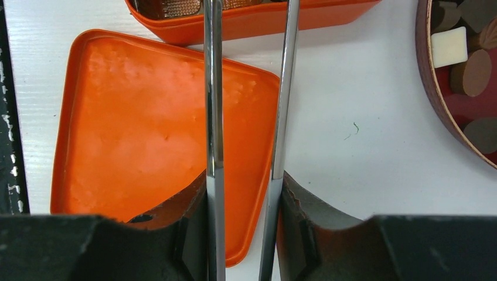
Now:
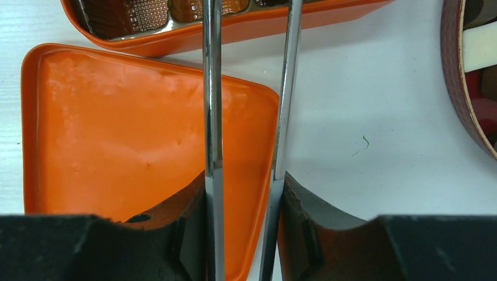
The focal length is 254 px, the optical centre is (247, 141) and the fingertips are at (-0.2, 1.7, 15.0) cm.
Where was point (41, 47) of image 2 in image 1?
[89, 32]
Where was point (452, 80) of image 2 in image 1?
[425, 75]
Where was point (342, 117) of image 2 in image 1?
[335, 106]
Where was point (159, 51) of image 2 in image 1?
[187, 38]
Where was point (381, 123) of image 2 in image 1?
[369, 112]
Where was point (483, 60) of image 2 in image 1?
[449, 58]
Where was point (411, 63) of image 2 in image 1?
[393, 61]
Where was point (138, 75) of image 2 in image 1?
[166, 61]
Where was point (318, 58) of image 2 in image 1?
[316, 53]
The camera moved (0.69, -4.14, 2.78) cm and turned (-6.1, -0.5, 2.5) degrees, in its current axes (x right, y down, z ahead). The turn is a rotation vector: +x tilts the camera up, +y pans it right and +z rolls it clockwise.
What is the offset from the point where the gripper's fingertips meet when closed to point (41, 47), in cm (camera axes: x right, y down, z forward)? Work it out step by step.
Same point in image 1: (89, 32)
Lens distortion: small
Corrected for the turn = (89, 32) rotated by (6.1, 0.5, -2.5) degrees = (79, 7)
Shift in y = 7 - 47 = -40 px
Pixels from centre = 7 - 141 = -134 px
Depth = (focal length × move down - pixels from centre × move ahead) / shift = (254 × (-4.14) - (-134) × 2.78) / (-40) = (-1051.56 - (-372.52)) / (-40) = -679.04 / (-40) = 17.0 cm
Right of the camera ≈ -13.9 cm
Down from the camera ≈ -6.4 cm
From the fingertips = (right, down, depth) - fingertips = (-13.9, -6.4, 17.0) - (-0.2, 1.7, 15.0) = (-13.7, -8.1, 2.0) cm
Would the fingertips close on that exact spot? no
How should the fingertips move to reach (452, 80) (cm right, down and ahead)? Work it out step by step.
Same point in image 1: (425, 75)
Lens distortion: small
Corrected for the turn = (425, 75) rotated by (6.1, 0.5, -2.5) degrees = (431, 36)
Shift in y = 36 - 80 = -44 px
Pixels from centre = 36 - 141 = -105 px
Depth = (focal length × move down - pixels from centre × move ahead) / shift = (254 × (-4.14) - (-105) × 2.78) / (-44) = (-1051.56 - (-291.9)) / (-44) = -759.66 / (-44) = 17.3 cm
Right of the camera ≈ 14.2 cm
Down from the camera ≈ -4.2 cm
From the fingertips = (right, down, depth) - fingertips = (14.2, -4.2, 17.3) - (-0.2, 1.7, 15.0) = (14.4, -5.9, 2.3) cm
Would the fingertips close on that exact spot? no
